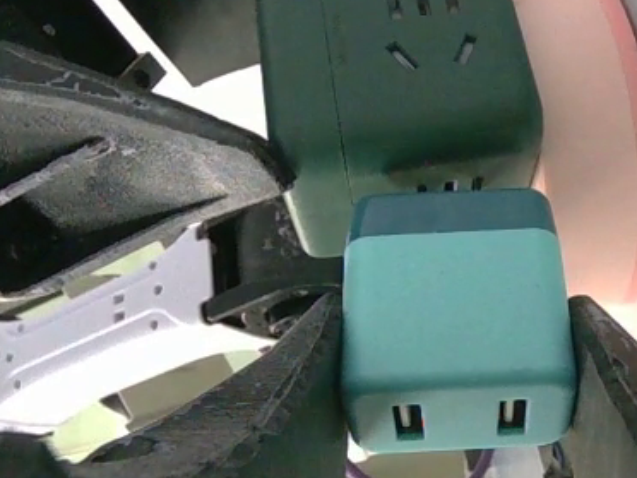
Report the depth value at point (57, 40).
around 220 mm
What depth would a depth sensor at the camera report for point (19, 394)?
around 462 mm
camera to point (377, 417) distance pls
around 125 mm
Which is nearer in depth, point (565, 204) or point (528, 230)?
point (528, 230)
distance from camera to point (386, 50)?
around 156 mm
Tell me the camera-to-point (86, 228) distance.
around 183 mm
